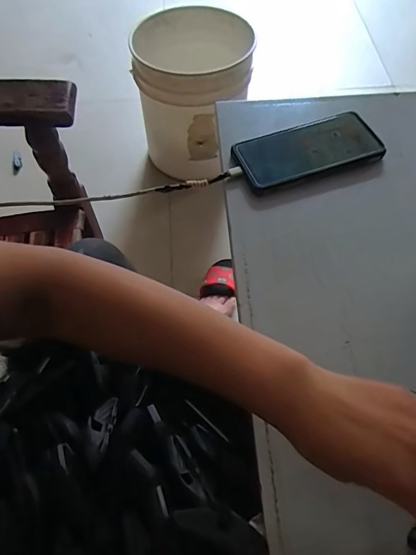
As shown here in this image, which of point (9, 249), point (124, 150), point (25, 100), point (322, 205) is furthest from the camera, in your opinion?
point (124, 150)

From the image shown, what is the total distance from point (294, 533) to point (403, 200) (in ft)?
1.208

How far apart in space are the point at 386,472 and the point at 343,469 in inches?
1.02

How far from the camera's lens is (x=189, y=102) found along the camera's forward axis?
1.040 meters

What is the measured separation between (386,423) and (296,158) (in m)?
0.323

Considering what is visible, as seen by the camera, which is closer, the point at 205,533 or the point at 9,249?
the point at 9,249

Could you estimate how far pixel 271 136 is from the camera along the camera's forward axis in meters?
0.506

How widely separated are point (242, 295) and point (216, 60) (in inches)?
43.83

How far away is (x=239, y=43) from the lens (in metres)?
1.237

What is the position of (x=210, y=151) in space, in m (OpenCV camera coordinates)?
(0.005, -0.352, 1.160)

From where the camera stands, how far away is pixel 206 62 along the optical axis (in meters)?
1.283

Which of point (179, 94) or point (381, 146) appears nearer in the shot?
point (381, 146)

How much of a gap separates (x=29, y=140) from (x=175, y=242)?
1.960ft

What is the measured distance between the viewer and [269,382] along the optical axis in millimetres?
267

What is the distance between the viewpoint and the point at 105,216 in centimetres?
111.7

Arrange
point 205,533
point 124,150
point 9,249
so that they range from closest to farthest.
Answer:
point 9,249
point 205,533
point 124,150

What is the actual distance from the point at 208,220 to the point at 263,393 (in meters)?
0.943

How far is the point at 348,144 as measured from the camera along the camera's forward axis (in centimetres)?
49.6

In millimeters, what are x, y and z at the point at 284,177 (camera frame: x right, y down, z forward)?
(86, -114, 474)

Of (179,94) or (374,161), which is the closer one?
(374,161)

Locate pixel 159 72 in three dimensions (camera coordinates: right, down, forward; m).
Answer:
(-0.118, -0.493, 1.000)

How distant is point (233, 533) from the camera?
29.6 centimetres

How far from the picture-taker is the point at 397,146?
0.514 meters
